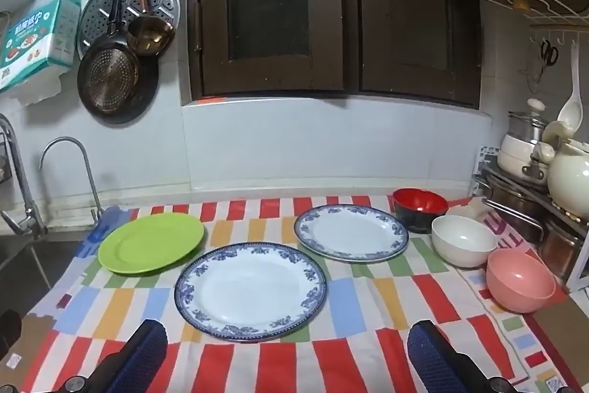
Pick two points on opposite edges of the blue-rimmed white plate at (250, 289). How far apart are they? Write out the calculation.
True size ≈ 21.7 cm
Edges: (174, 294), (325, 289)
Size in pixels = √((325 - 174)² + (294 - 289)²) = 151 px
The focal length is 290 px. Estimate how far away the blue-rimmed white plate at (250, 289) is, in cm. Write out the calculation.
Depth = focal length × true size / size in pixels = 290 × 21.7 / 151 = 41.7 cm
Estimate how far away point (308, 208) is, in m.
0.647
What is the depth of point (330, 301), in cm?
39.6
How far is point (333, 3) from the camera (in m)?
0.444
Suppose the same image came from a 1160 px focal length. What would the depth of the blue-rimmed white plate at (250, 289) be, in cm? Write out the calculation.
Depth = focal length × true size / size in pixels = 1160 × 21.7 / 151 = 166.7 cm
